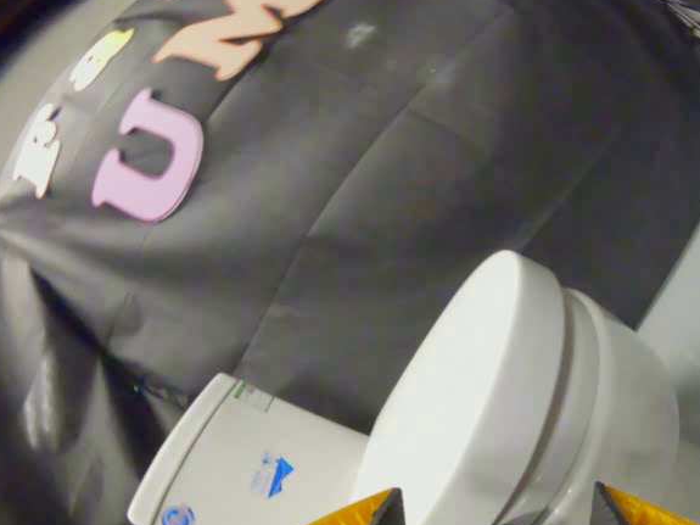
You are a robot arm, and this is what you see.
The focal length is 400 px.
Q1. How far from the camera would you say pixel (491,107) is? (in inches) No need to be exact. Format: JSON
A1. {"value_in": 25}

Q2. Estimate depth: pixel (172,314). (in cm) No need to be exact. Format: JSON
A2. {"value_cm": 84}

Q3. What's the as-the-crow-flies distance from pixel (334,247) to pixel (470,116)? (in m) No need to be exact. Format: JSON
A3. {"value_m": 0.36}

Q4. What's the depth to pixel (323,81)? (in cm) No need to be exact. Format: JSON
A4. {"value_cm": 69}

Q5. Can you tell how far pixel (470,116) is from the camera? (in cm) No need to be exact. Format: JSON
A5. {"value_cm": 64}

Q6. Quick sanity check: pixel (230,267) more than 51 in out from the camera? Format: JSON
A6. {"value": false}

